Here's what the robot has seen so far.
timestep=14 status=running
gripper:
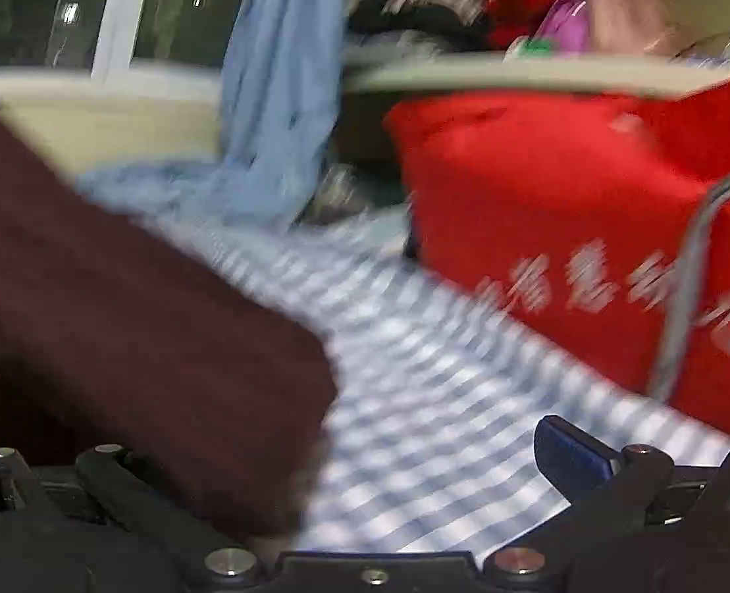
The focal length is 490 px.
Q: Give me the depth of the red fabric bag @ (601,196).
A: 343 millimeters
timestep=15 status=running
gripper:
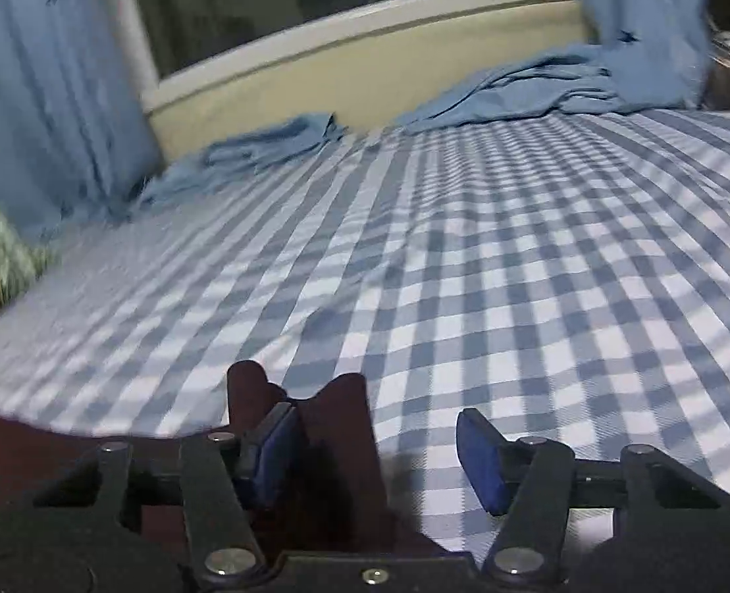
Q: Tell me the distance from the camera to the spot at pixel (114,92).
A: 1048 millimeters
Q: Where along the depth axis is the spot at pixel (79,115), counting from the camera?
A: 1014 millimeters
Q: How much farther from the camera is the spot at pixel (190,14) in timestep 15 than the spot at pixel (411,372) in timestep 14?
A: 789 millimeters
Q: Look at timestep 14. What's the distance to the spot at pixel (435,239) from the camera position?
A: 538 millimeters
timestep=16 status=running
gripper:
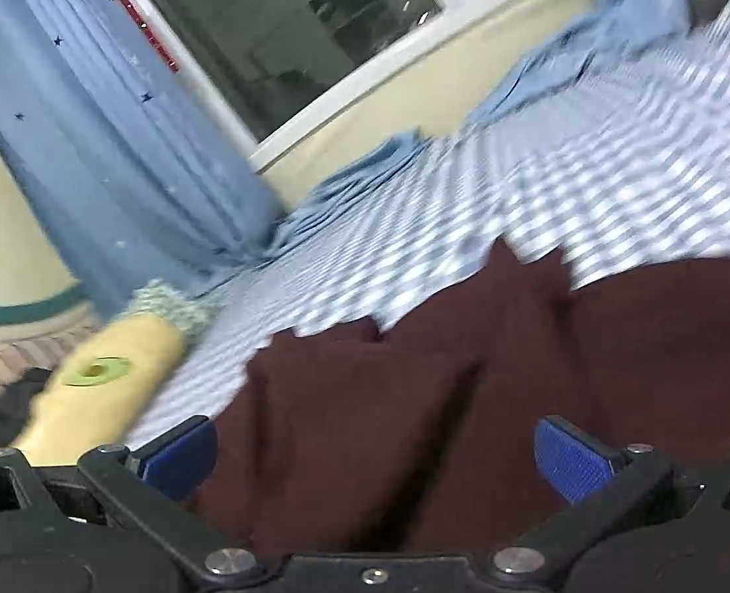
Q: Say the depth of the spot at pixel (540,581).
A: 50 millimeters
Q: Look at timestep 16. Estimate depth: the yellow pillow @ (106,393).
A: 882 millimeters
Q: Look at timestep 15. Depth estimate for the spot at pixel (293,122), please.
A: 1112 millimeters
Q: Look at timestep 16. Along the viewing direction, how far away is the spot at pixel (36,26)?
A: 1288 millimeters
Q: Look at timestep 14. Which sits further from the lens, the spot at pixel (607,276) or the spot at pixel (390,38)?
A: the spot at pixel (390,38)
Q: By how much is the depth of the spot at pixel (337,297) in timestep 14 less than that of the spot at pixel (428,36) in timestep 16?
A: 702 millimeters
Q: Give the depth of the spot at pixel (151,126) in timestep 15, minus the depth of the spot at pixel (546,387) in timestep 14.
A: 836 millimeters
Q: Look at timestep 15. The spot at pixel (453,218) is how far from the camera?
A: 457 millimeters
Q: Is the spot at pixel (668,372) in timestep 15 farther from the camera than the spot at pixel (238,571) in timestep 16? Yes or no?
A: yes
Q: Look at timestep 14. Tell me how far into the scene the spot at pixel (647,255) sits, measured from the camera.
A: 319 millimeters
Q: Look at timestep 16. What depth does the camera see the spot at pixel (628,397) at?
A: 214 millimeters
